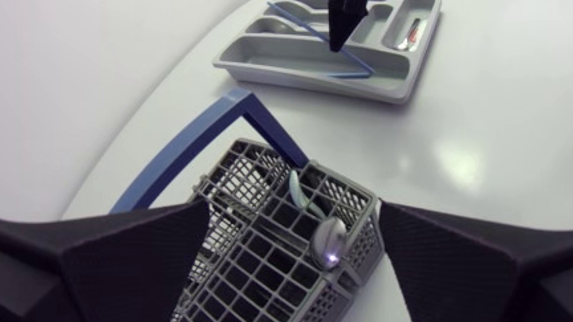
the basket at column 265, row 280 camera depth	198 mm
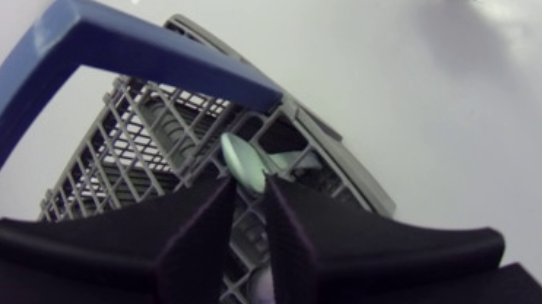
the blue handle at column 97, row 48 camera depth	61 mm
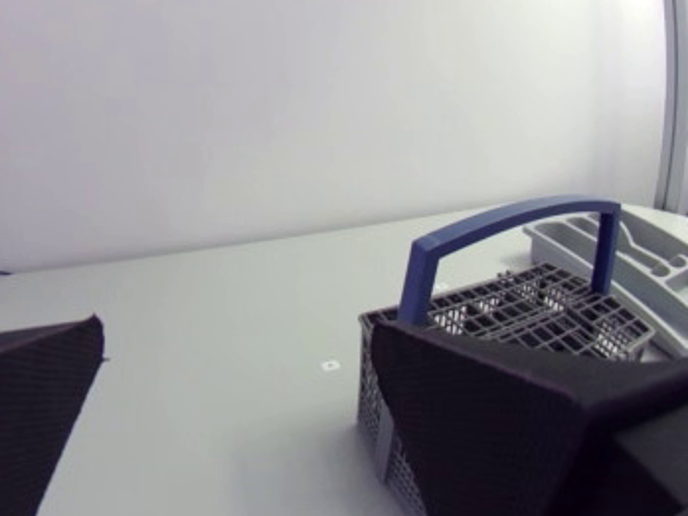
the basket at column 499, row 297 camera depth	375 mm
